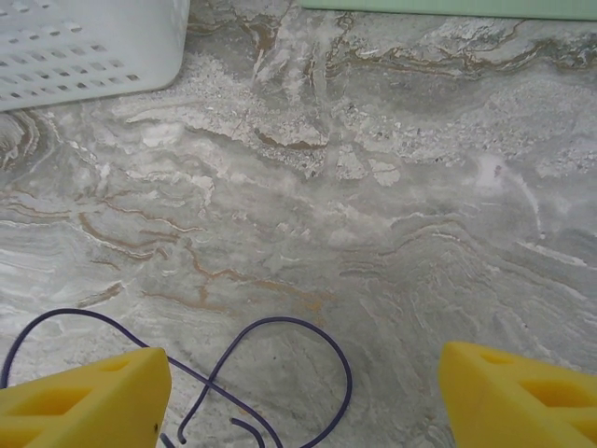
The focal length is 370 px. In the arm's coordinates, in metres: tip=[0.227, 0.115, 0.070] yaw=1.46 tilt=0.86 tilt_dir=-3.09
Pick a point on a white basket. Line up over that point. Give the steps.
White basket: at (67, 50)
Where the gripper would land: (331, 368)
Error right in the picture ~ -0.109 m
Error up in the picture ~ 0.138 m
Picture right, in the arm's axes = (cos(yaw), sin(yaw)) = (cos(1.46), sin(1.46)) = (0.111, 0.994)
Picture up, in the arm's axes = (-sin(yaw), cos(yaw)) = (-0.994, 0.111)
Move = error right * picture right + error up * picture up = -0.109 * (0.111, 0.994) + 0.138 * (-0.994, 0.111) = (-0.149, -0.093) m
New position = tip + move = (0.227, 0.115) + (-0.149, -0.093) = (0.078, 0.022) m
Distance to move = sqrt((-0.149)**2 + (-0.093)**2) = 0.176 m
Already lined up (within 0.02 m)? 0.176 >= 0.02, so no
